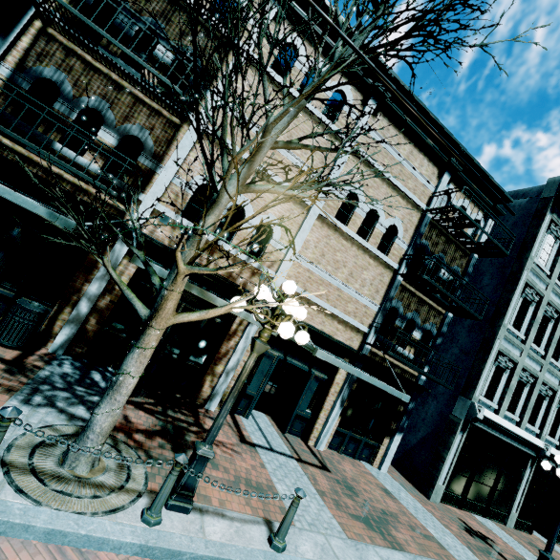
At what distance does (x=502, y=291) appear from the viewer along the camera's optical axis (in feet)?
39.7

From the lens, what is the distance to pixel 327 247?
32.1ft

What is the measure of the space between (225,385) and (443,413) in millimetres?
8818

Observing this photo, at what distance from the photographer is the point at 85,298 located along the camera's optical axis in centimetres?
736

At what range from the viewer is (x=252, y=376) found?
9.41 m

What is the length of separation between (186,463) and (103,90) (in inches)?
323

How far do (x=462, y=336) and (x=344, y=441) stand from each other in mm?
6636

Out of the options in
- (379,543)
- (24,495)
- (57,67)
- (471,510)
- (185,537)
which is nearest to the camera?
(24,495)

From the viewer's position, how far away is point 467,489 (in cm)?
1153

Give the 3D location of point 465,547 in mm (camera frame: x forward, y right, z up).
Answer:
(8336, 5079, -7280)

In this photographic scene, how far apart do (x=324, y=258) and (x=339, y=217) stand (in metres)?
1.53

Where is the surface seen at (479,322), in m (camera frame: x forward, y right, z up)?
(12.39, 8.20, -1.74)

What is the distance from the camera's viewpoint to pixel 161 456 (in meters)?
5.53

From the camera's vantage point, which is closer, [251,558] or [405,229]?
[251,558]

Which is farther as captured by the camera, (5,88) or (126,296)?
(5,88)

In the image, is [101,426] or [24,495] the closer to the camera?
[24,495]

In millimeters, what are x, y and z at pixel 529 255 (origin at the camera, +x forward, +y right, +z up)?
(11865, 9922, 975)

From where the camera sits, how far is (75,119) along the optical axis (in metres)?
7.26

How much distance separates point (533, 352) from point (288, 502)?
1248cm

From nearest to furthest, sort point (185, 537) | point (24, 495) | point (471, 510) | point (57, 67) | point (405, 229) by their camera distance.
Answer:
1. point (24, 495)
2. point (185, 537)
3. point (57, 67)
4. point (405, 229)
5. point (471, 510)

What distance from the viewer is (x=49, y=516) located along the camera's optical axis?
3.43 meters

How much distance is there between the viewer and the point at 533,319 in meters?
12.3

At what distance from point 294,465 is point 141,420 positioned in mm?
3986
